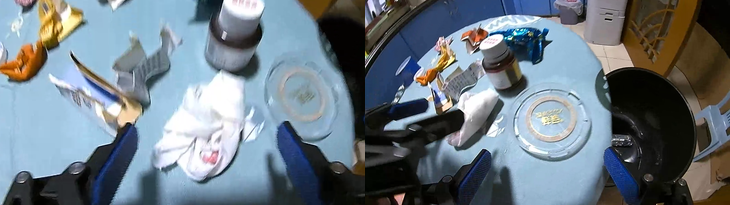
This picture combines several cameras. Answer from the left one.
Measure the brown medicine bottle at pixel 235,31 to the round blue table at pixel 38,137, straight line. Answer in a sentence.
The straight-line distance between the brown medicine bottle at pixel 235,31 and the round blue table at pixel 38,137 is 19.4 centimeters.
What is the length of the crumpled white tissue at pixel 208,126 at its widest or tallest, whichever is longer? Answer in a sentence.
The physical length of the crumpled white tissue at pixel 208,126 comes to roughly 8.4 centimeters.
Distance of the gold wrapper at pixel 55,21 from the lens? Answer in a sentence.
The camera sees the gold wrapper at pixel 55,21 at a depth of 18.7 centimeters.
